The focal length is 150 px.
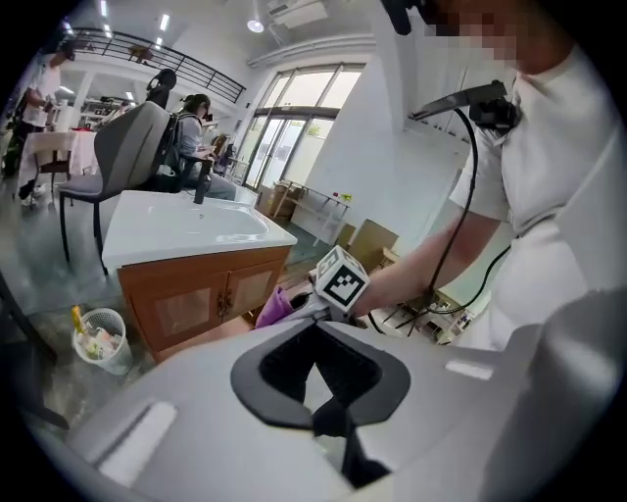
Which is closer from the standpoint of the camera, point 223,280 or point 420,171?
point 223,280

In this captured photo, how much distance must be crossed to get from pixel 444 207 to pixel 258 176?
186.94 inches

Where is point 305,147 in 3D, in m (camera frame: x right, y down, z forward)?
(-0.216, -2.621, 3.398)

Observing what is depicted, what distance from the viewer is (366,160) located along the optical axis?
2.430m

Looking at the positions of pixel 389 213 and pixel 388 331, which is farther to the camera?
pixel 389 213

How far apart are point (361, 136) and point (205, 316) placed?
11.101 feet

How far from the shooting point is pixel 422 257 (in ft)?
0.811

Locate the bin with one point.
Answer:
[101, 339]

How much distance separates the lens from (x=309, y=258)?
79.75 inches

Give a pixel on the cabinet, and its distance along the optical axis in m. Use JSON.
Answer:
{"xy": [201, 300], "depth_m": 0.388}

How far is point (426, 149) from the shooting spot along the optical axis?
1.902 metres

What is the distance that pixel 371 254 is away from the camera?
8.346 ft

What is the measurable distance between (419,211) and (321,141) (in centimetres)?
275.5

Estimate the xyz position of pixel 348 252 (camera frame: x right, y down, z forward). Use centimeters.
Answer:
(65.4, 7.3, 274.0)

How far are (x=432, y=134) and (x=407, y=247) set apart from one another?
6.916 feet

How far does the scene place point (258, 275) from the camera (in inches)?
22.71

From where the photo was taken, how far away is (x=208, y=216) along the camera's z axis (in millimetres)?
538

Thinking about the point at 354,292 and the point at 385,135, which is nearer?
the point at 354,292

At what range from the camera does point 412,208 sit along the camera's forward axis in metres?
2.170
